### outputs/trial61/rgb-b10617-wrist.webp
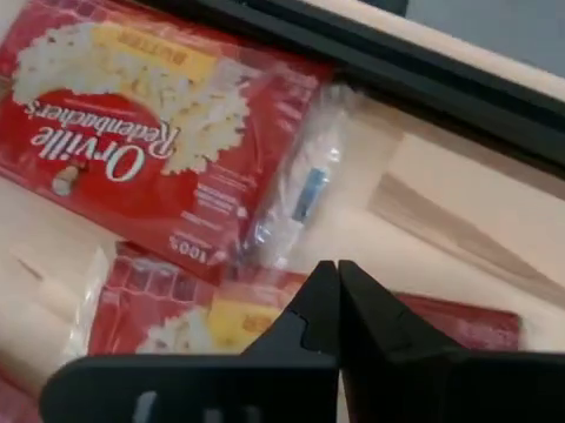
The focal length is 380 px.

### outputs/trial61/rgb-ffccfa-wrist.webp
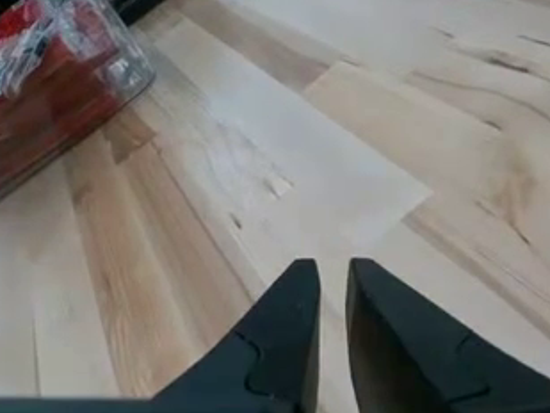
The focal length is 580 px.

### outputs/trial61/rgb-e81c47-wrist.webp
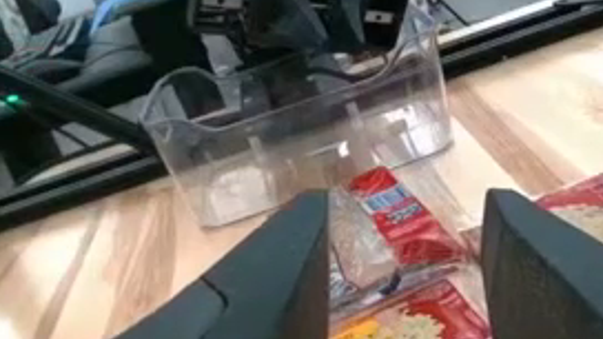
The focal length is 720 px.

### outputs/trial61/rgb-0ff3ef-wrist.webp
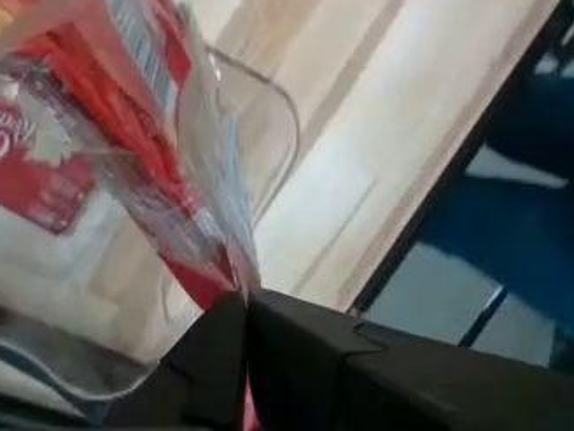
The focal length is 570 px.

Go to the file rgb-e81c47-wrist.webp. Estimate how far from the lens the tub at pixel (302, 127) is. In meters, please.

0.532

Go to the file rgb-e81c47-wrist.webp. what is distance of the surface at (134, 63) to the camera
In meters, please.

1.023

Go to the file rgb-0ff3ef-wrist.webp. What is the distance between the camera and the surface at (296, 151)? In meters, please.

0.402

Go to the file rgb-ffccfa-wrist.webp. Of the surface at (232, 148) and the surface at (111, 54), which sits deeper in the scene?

surface at (111, 54)

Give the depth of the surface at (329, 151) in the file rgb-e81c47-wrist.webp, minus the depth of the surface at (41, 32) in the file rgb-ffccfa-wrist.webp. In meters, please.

0.102

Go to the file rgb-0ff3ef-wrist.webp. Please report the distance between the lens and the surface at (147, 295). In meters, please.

0.371

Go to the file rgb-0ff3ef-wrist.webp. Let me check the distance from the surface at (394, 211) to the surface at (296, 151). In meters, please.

0.116

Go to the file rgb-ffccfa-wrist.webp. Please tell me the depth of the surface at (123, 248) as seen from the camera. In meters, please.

0.351

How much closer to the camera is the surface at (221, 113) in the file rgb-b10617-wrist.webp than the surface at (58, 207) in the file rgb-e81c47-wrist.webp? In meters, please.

0.539

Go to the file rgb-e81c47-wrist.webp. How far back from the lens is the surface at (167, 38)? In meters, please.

1.056

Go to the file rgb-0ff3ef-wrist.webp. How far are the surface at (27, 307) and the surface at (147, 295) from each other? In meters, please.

0.080

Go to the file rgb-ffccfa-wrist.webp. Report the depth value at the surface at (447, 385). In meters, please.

0.063

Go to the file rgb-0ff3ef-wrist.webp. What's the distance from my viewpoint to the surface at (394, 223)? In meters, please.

0.482

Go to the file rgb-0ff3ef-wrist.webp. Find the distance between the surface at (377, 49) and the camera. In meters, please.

0.413

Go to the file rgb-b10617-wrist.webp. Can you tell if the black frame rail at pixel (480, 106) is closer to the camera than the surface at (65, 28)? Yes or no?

yes

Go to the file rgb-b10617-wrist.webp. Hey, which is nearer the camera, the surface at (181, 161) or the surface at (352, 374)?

surface at (352, 374)

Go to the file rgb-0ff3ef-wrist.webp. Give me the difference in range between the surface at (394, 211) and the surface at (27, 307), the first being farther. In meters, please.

0.154

